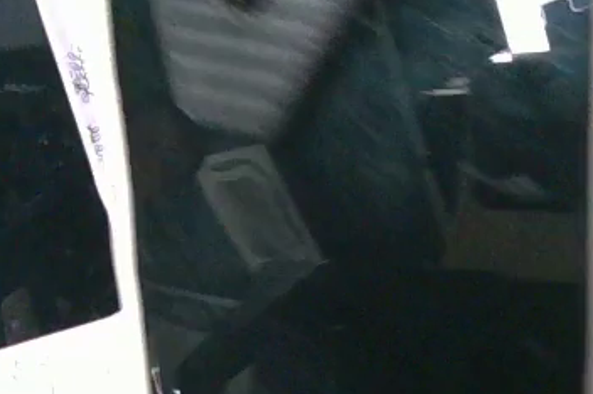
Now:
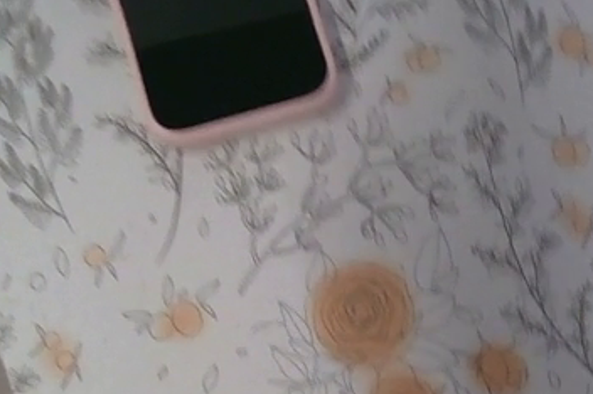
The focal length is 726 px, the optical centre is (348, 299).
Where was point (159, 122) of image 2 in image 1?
out of view
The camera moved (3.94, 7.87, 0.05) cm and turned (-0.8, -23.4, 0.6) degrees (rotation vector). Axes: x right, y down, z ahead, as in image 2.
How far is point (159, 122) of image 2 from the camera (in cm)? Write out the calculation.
In image 1: out of view, so can't triangulate
Estimated depth ~ 26.7 cm
